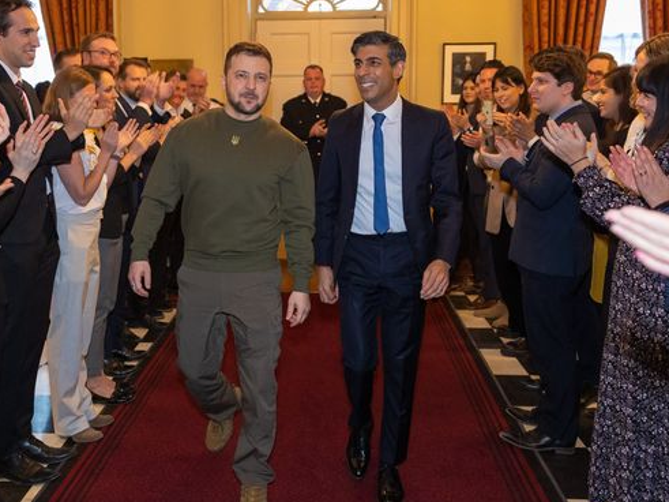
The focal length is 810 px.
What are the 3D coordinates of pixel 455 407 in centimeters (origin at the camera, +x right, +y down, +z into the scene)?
(65, 84, 432)

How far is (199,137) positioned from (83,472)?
154 centimetres

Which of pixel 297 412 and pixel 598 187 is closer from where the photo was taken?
pixel 598 187

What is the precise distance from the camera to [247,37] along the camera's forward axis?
9.30 metres

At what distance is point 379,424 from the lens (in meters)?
4.06

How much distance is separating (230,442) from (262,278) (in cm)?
108

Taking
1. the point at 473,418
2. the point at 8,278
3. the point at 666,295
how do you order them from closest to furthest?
the point at 666,295 < the point at 8,278 < the point at 473,418

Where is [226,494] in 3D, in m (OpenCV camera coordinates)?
(-0.44, 1.00, 3.29)

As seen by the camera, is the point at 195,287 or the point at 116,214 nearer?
the point at 195,287

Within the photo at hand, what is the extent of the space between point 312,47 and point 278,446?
21.3ft

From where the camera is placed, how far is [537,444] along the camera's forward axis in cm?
369

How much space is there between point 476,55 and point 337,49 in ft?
5.24

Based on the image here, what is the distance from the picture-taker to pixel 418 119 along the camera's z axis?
328cm

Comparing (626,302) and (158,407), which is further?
(158,407)

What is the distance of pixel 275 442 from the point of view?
386 cm

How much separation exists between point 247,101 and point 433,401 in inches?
83.5

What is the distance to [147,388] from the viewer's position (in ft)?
15.0

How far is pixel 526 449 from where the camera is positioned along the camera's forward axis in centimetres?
371

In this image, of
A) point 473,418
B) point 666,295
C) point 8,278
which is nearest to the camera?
point 666,295

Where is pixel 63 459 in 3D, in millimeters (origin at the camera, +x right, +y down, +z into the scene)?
(-1193, 914, 3518)

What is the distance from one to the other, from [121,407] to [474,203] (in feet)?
11.8

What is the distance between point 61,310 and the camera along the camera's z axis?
12.0 feet

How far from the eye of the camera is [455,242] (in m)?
3.25
